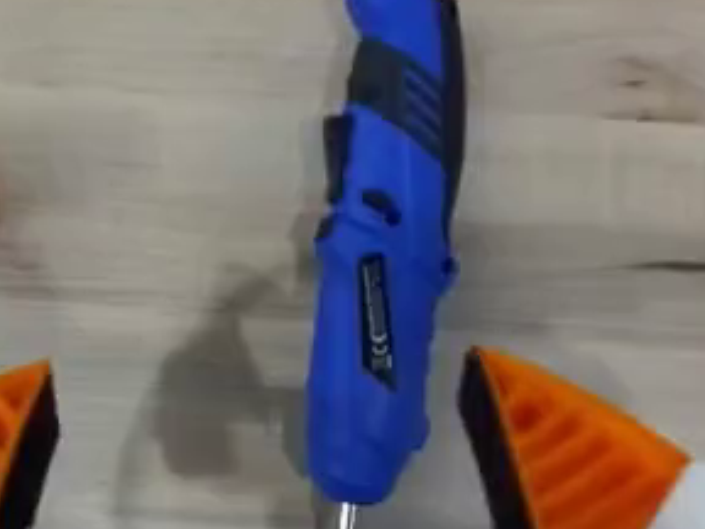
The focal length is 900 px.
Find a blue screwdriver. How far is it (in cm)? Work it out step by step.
Location: (397, 133)
Edge pixels: (320, 264), (454, 272)
Apparent size = √((454 - 320)² + (272 - 264)²) = 134 px
True size ≈ 5.3 cm
Distance from the camera = focal length × true size / apparent size = 900 × 5.3 / 134 = 35.6 cm
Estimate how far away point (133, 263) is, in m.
0.385
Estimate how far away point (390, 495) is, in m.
0.381
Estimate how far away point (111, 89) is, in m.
0.384
